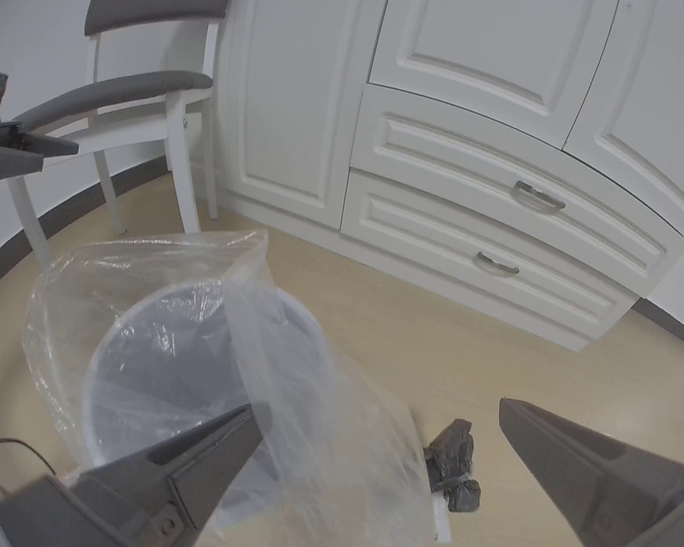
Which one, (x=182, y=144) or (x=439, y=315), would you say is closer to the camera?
(x=182, y=144)

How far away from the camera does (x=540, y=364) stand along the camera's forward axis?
48.2 cm

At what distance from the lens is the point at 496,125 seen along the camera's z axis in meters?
0.352

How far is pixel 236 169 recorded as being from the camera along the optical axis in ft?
2.305

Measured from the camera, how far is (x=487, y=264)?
51.2cm

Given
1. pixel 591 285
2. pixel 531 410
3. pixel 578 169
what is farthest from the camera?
pixel 591 285

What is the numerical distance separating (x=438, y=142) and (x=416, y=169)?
7.0 cm

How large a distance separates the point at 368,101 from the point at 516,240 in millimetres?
423

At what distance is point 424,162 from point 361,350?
1.321 feet

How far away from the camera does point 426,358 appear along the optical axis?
19.04 inches

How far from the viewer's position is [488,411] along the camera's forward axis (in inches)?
15.41

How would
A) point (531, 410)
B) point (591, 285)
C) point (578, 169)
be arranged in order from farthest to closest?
1. point (591, 285)
2. point (578, 169)
3. point (531, 410)

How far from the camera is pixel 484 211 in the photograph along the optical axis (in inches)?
17.53

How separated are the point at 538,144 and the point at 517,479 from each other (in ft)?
2.017

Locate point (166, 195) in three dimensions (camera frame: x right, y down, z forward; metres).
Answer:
(-0.713, -0.310, 0.874)

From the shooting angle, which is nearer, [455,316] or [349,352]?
[349,352]

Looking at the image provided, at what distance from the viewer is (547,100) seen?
0.287 m

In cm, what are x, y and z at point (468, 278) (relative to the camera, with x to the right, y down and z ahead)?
(31.0, 0.9, 55.6)

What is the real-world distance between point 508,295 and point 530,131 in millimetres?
380

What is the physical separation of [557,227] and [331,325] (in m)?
0.521

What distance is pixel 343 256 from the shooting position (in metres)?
0.715

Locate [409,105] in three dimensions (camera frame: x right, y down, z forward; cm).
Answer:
(11.9, -32.2, 40.7)

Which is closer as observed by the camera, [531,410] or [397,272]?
[531,410]
